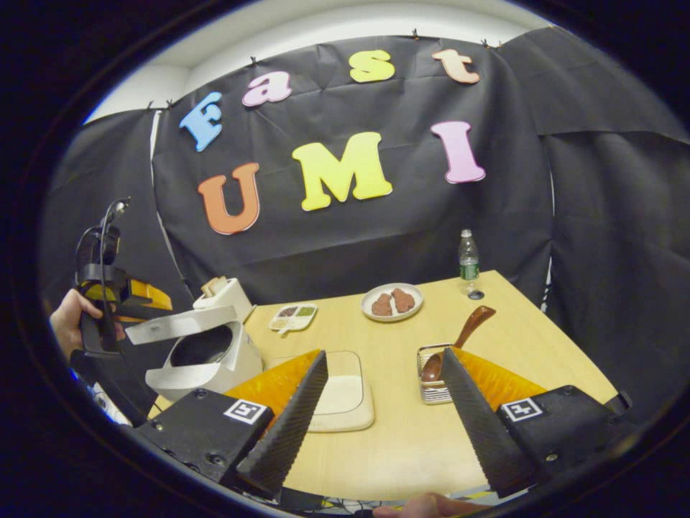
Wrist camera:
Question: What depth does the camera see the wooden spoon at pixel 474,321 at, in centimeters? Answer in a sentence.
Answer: The range from the camera to the wooden spoon at pixel 474,321 is 29.7 cm.

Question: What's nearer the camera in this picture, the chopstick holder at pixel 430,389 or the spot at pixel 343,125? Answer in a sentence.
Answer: Of the chopstick holder at pixel 430,389 and the spot at pixel 343,125, the one in front from the camera's view is the chopstick holder at pixel 430,389.

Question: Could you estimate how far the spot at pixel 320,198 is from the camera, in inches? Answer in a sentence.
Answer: Looking through the camera, the spot at pixel 320,198 is about 34.4 in away.

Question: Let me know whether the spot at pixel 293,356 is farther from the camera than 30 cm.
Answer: Yes

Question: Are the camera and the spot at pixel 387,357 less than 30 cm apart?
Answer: No

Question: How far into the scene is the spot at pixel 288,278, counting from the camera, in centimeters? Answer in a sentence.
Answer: The spot at pixel 288,278 has a depth from the camera of 96.0 cm.

